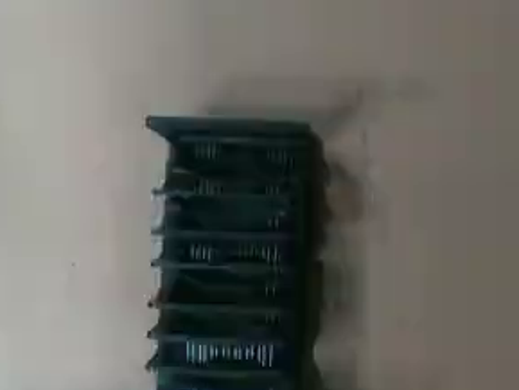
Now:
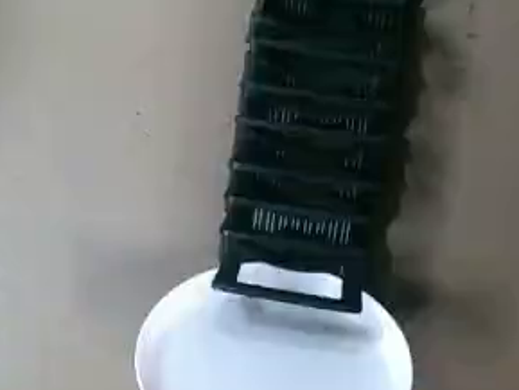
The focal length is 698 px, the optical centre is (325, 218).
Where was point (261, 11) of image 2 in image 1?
[174, 162]
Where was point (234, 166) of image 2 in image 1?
[161, 306]
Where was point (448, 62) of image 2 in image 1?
[349, 186]
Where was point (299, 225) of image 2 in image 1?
[227, 354]
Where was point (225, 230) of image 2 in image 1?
[154, 367]
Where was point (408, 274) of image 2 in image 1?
[338, 388]
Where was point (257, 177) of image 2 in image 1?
[183, 313]
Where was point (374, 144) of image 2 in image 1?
[287, 271]
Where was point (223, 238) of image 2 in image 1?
[154, 374]
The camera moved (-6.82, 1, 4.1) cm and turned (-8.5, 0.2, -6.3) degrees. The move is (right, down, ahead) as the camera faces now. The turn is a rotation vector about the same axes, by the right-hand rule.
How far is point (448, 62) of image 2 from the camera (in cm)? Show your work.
Same point in image 1: (349, 186)
Lens distortion: small
Without the rotation = (349, 186) rotated by (8.5, -0.2, 6.3) degrees = (356, 84)
Disparity in x = 356 - 448 = -92 px
Pixels from centre = 356 - 325 = 31 px
Depth = (focal length * move right - pixels from centre * move ahead) / disparity = (698 * (-6.82) - 31 * 4.1) / (-92) = (-4760.36 - 127.1) / (-92) = -4887.46 / (-92) = 53.1 cm
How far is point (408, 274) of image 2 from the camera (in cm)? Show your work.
Same point in image 1: (338, 388)
Lens distortion: small
Without the rotation = (338, 388) rotated by (8.5, -0.2, 6.3) degrees = (323, 282)
Disparity in x = 323 - 408 = -85 px
Pixels from centre = 323 - 325 = -2 px
Depth = (focal length * move right - pixels from centre * move ahead) / disparity = (698 * (-6.82) - (-2) * 4.1) / (-85) = (-4760.36 - (-8.2)) / (-85) = -4752.16 / (-85) = 55.9 cm
